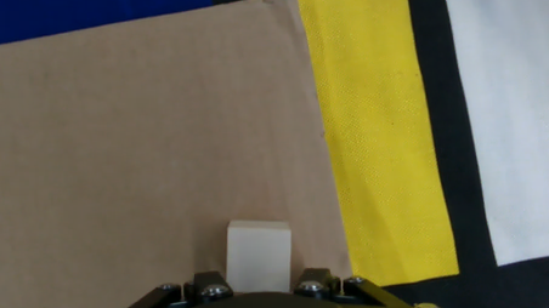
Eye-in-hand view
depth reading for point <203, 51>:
29.0 cm.
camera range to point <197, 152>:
29.0 cm.
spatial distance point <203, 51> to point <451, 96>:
13.5 cm.
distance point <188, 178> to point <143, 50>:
7.2 cm.
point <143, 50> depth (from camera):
28.9 cm.
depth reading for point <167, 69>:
28.9 cm.
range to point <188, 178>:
28.9 cm.
